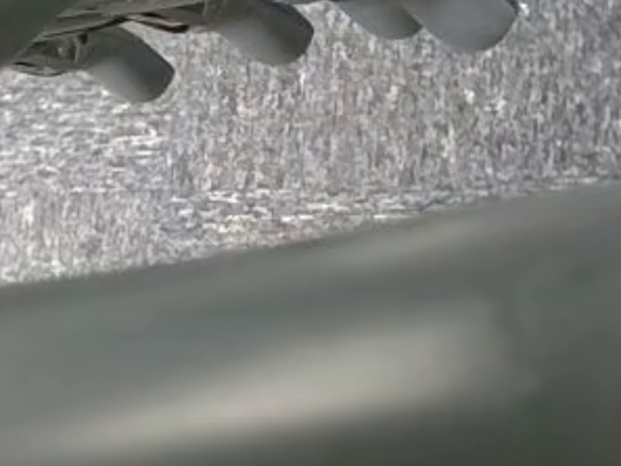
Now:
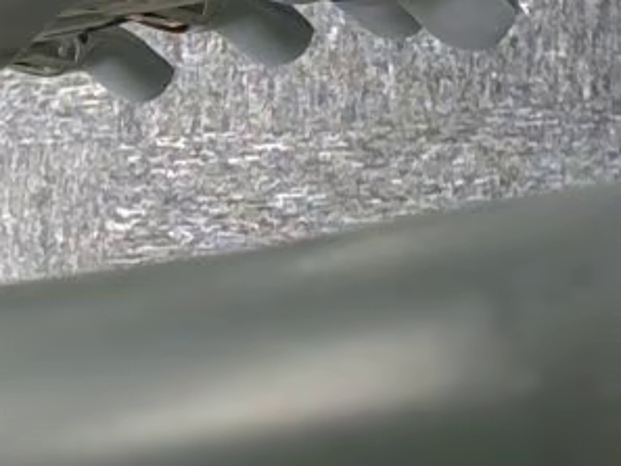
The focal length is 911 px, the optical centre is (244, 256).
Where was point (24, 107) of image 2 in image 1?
[76, 155]
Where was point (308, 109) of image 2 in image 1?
[365, 170]
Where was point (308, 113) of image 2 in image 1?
[364, 174]
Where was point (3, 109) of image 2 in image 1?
[55, 156]
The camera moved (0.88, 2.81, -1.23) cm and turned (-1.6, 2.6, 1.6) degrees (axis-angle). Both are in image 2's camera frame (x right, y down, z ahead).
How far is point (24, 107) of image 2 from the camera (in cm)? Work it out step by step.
Same point in image 1: (76, 155)
Lens distortion: small
With the camera's turn undone = (76, 155) rotated by (1.6, -2.6, -1.6) degrees = (29, 133)
Parallax in y = 133 - 107 = 26 px
Pixels from centre = 133 - 256 = -123 px
Depth = (focal length * move down - pixels from centre * move ahead) / parallax = (911 * 2.81 - (-123) * (-1.23)) / 26 = (2559.91 - 151.29) / 26 = 2408.62 / 26 = 92.6 cm
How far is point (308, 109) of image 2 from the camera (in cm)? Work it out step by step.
Same point in image 1: (365, 170)
Lens distortion: small
With the camera's turn undone = (365, 170) rotated by (1.6, -2.6, -1.6) degrees = (321, 142)
Parallax in y = 142 - 109 = 33 px
Pixels from centre = 142 - 256 = -114 px
Depth = (focal length * move down - pixels from centre * move ahead) / parallax = (911 * 2.81 - (-114) * (-1.23)) / 33 = (2559.91 - 140.22) / 33 = 2419.69 / 33 = 73.3 cm
